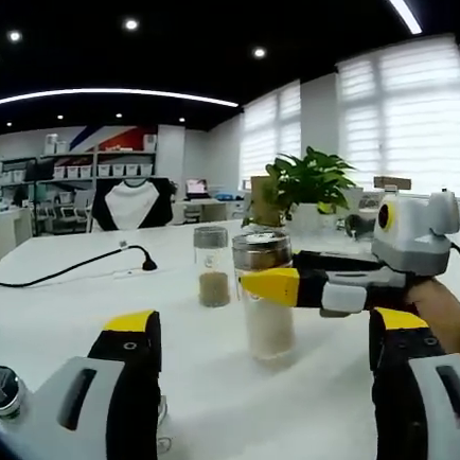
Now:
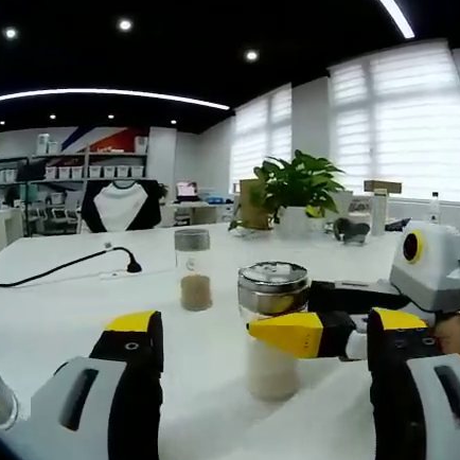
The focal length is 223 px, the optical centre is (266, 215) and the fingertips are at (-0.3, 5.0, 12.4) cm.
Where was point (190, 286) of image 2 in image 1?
[208, 283]
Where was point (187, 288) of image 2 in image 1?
[205, 285]
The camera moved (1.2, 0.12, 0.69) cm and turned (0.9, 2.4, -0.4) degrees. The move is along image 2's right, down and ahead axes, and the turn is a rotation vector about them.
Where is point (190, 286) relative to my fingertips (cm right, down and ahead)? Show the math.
In image 1: (208, 283)
Lens distortion: small
Corrected for the turn = (208, 283) rotated by (-0.9, -2.4, 0.4) degrees = (197, 287)
Shift in x = 197 - 190 = 7 px, too small to triangulate
Depth ≈ 30.5 cm
Right of the camera ≈ -11.3 cm
Down from the camera ≈ 10.6 cm
Offset = (right, down, depth) - fingertips = (-11.3, 10.6, 30.5) - (-0.3, 5.0, 12.4) = (-11.0, 5.6, 18.1) cm
Between the fingers? no
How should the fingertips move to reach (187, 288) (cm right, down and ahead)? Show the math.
In image 1: (205, 285)
Lens distortion: small
Corrected for the turn = (205, 285) rotated by (-0.9, -2.4, 0.4) degrees = (194, 289)
Shift in x = 194 - 187 = 7 px, too small to triangulate
Depth ≈ 30.6 cm
Right of the camera ≈ -11.9 cm
Down from the camera ≈ 11.0 cm
Offset = (right, down, depth) - fingertips = (-11.9, 11.0, 30.6) - (-0.3, 5.0, 12.4) = (-11.6, 6.0, 18.2) cm
Between the fingers? no
